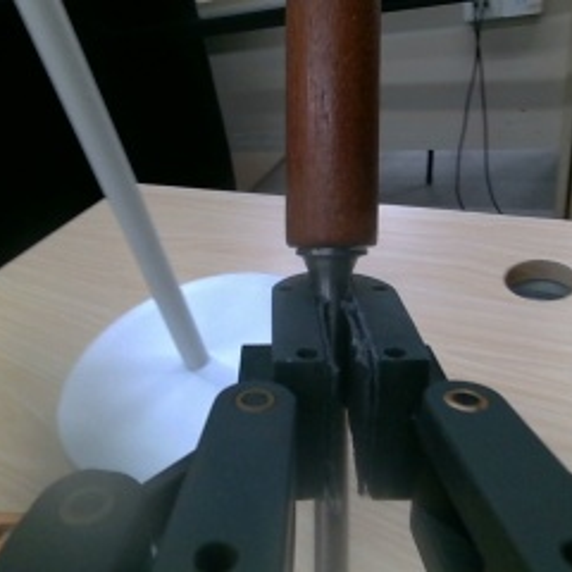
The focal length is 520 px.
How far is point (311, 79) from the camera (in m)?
0.095
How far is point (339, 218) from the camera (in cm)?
10.0
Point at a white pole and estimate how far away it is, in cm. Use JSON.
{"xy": [75, 89], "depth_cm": 25.2}
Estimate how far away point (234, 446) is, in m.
0.063
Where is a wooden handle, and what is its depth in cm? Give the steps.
Pixel: (330, 25)
Edge pixels: (287, 123), (377, 123)
Size in pixels = 377 - 287 = 90 px
Actual size ≈ 1.7 cm
Depth = focal length * actual size / size in pixels = 520 * 1.7 / 90 = 9.8 cm
